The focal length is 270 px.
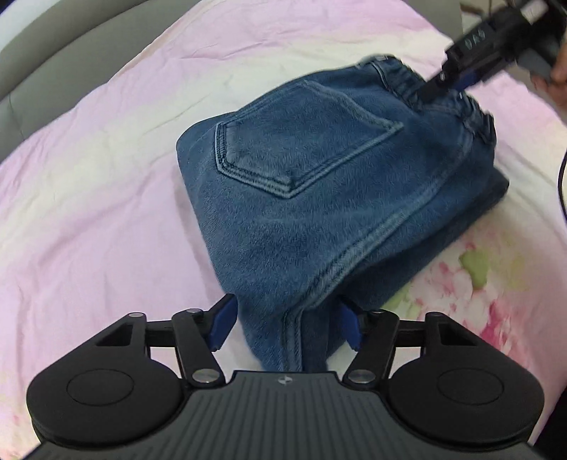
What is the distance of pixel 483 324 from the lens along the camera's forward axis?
0.160 meters

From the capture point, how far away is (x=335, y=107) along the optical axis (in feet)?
0.605

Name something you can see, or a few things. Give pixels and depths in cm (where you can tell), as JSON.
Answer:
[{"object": "grey padded headboard", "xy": [43, 46]}, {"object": "folded blue jeans", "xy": [319, 170], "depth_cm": 16.1}]

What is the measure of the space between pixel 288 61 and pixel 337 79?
319 mm

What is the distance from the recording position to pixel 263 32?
54.0 cm

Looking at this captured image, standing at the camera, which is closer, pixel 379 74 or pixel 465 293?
pixel 465 293

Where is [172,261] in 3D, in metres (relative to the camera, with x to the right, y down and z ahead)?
(-0.110, 0.024, 0.237)

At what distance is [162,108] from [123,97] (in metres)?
0.213

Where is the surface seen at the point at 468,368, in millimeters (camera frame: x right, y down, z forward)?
(52, 38, 54)

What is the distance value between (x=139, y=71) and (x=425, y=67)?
745 millimetres

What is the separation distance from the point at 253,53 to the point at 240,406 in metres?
0.648

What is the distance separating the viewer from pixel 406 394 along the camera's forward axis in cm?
5.1

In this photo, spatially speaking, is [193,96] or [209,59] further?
[209,59]

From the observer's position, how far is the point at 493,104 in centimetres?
31.5

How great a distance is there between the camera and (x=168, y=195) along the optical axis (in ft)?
0.938

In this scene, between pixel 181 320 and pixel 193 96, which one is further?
pixel 193 96

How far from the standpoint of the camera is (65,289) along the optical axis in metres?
0.232

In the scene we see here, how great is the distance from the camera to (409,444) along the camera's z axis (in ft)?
0.119
